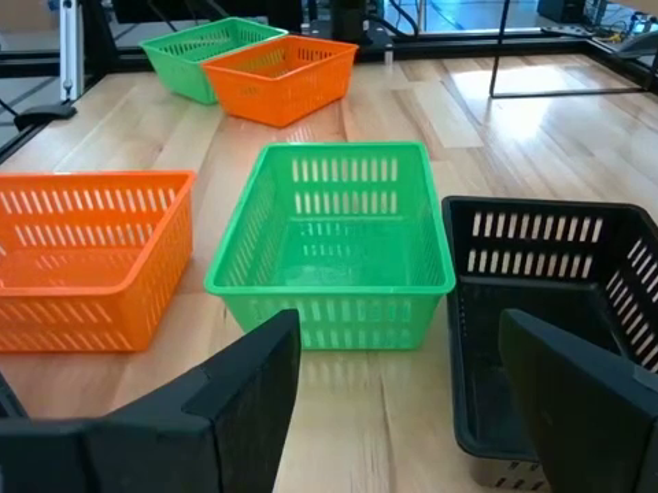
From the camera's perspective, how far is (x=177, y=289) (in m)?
0.28

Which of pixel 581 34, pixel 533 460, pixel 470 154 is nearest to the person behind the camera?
pixel 533 460

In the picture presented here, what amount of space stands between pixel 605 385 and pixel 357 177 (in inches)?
10.33

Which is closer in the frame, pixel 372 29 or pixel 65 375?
pixel 65 375

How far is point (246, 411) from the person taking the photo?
70 mm

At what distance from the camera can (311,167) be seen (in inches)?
12.43

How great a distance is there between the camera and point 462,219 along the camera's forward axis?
252mm

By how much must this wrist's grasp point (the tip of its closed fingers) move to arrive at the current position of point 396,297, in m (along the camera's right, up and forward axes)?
(0.010, -0.004, 0.086)

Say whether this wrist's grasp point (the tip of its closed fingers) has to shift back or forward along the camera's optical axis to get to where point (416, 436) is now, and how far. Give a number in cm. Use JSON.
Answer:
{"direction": "forward", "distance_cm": 9.5}

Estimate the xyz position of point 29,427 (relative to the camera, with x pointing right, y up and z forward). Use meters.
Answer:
(-0.023, -0.014, 0.036)

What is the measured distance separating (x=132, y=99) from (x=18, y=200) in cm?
31.0

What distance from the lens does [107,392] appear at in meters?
0.23

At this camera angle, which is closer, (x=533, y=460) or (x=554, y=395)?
(x=554, y=395)

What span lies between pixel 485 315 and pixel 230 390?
8.28 inches

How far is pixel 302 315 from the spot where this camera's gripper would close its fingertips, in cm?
10.6

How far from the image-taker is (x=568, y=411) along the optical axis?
74 mm

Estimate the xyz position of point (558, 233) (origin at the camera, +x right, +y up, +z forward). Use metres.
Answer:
(0.133, 0.008, 0.247)

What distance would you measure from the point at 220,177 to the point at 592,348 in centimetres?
36.2

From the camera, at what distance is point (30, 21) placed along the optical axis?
3383mm

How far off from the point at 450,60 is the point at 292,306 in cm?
56.8

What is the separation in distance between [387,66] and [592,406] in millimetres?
636

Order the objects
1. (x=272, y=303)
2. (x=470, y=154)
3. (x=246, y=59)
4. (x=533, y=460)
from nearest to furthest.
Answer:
1. (x=533, y=460)
2. (x=272, y=303)
3. (x=470, y=154)
4. (x=246, y=59)

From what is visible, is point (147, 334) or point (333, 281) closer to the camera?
point (147, 334)

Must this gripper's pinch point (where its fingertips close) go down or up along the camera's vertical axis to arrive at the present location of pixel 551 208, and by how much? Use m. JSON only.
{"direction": "up", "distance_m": 0.040}

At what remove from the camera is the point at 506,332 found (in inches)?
3.93

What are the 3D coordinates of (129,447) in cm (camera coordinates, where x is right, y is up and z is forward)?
(-1.8, -1.8, 4.2)

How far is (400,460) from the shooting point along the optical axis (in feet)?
0.64
